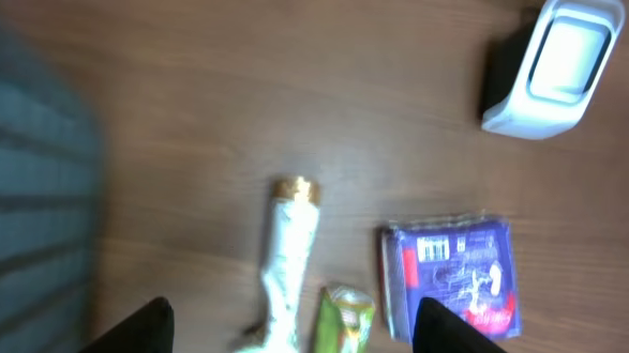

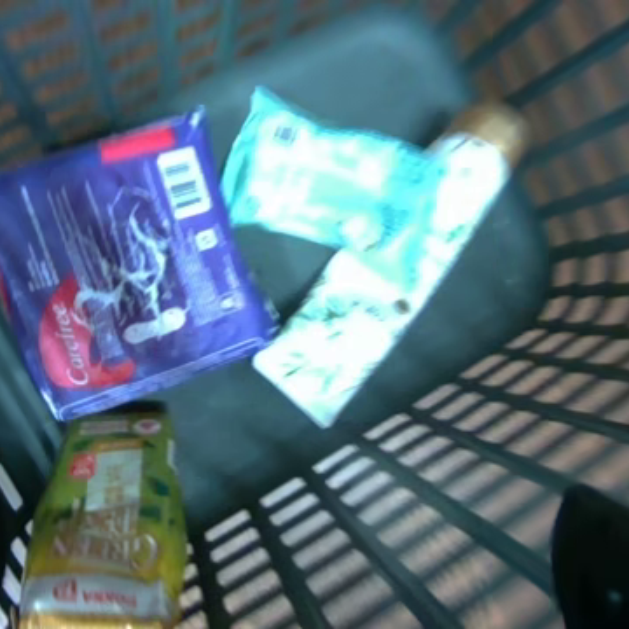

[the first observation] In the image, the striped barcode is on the right.
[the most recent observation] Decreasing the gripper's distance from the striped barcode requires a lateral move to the left.
